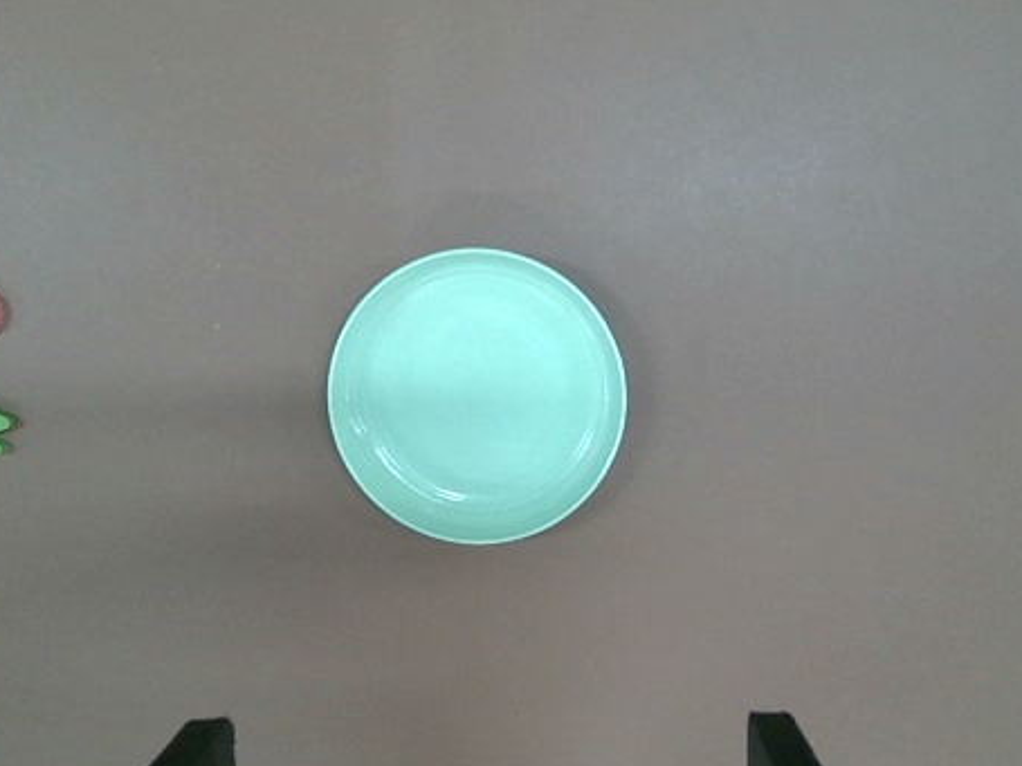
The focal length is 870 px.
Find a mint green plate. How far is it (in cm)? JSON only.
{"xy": [477, 371], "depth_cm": 59.4}
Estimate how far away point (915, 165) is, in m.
0.567
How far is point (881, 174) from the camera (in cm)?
56.8
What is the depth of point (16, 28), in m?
0.567
